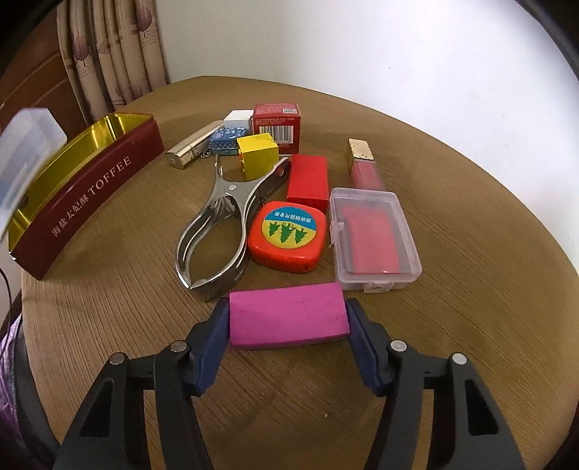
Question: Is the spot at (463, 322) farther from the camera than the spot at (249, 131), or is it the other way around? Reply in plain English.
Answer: Looks like the spot at (249, 131).

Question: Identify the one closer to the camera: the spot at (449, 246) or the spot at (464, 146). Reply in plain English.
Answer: Closer: the spot at (449, 246)

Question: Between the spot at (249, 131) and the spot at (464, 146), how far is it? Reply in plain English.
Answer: About 35.3 centimeters, straight-line.

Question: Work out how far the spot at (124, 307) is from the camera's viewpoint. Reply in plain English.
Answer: Maybe 13.2 centimeters.

